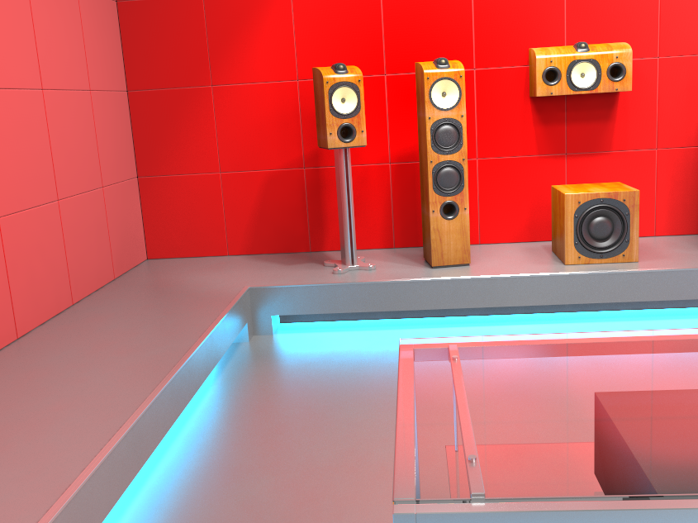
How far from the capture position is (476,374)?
3.75ft

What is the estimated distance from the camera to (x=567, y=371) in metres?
1.13

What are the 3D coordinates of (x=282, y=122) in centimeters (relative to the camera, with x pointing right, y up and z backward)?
(-38, 80, -422)

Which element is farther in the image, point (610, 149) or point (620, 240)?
point (610, 149)

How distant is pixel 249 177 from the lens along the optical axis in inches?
169

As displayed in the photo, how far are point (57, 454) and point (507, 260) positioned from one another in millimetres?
2512

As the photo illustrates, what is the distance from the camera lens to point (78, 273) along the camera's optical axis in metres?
3.56

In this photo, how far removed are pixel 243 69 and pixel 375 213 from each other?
44.0 inches

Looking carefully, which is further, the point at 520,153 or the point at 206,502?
the point at 520,153

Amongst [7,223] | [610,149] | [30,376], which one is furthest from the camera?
[610,149]

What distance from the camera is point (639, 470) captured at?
32.6 inches

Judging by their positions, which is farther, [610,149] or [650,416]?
[610,149]

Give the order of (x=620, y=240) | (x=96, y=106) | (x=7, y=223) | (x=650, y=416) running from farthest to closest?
(x=96, y=106) > (x=620, y=240) > (x=7, y=223) > (x=650, y=416)

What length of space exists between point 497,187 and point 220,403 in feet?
7.02

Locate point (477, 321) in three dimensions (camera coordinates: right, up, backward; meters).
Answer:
(0.64, -0.30, -3.66)

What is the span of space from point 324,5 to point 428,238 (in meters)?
1.44

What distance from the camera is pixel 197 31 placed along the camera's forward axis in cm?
414

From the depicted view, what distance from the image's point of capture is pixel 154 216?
4.40 metres

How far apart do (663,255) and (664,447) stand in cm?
310

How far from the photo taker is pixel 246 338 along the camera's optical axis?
3573 millimetres

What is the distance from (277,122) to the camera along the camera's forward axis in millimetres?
4217

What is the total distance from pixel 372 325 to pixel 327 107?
1110 mm

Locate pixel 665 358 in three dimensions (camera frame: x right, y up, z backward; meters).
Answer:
(0.50, -0.15, -1.16)
